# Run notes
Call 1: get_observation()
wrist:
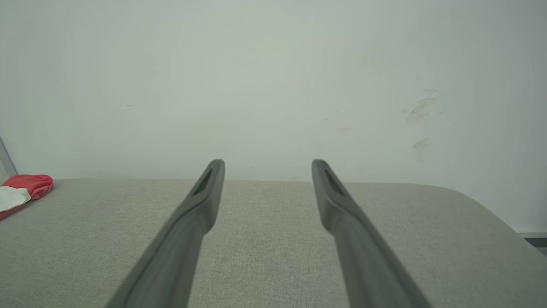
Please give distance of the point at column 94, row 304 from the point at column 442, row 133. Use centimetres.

79

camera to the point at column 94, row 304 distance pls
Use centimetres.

23

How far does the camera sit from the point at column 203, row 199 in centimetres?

8

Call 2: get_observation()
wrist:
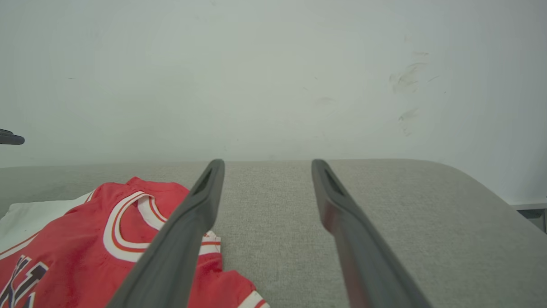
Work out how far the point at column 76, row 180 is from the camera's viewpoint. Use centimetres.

37

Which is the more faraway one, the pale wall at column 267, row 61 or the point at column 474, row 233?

pale wall at column 267, row 61

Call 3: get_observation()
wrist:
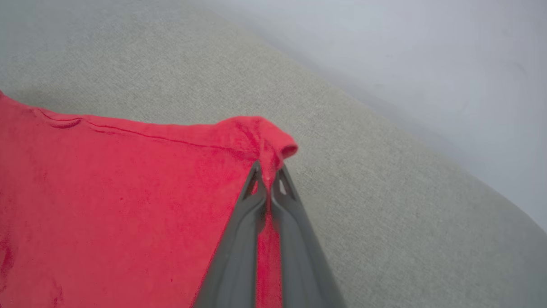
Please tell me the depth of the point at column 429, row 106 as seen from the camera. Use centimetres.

44

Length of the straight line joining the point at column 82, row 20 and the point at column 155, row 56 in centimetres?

14

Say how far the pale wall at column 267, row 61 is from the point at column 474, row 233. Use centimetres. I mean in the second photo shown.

48

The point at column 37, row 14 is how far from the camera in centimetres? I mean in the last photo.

30

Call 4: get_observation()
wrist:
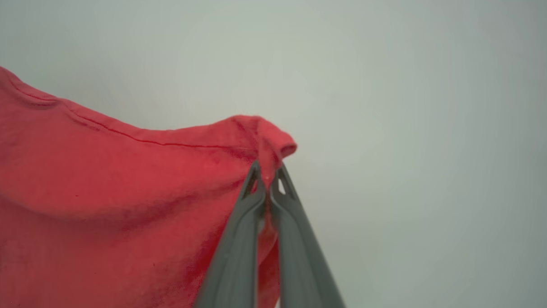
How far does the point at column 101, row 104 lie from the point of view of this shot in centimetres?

35

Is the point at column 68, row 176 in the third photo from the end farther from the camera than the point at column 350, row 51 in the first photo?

No.

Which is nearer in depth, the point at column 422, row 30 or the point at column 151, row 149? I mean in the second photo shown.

point at column 422, row 30

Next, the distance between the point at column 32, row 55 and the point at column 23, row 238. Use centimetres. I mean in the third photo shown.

25

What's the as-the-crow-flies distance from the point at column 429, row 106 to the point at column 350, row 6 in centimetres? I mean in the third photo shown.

25

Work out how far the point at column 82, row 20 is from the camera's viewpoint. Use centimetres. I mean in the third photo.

31

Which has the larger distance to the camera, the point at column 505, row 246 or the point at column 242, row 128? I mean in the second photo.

point at column 242, row 128

